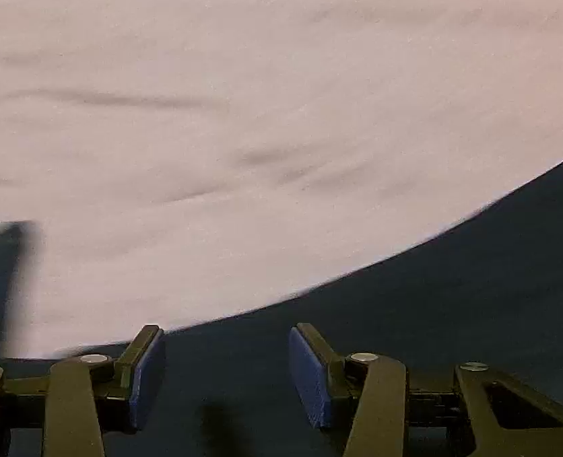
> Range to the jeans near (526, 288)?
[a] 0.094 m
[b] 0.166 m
[b]
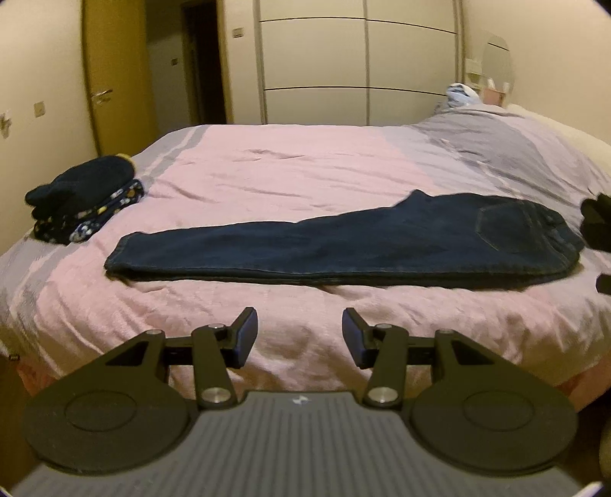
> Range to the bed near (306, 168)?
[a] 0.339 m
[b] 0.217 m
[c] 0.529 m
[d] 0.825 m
[d]
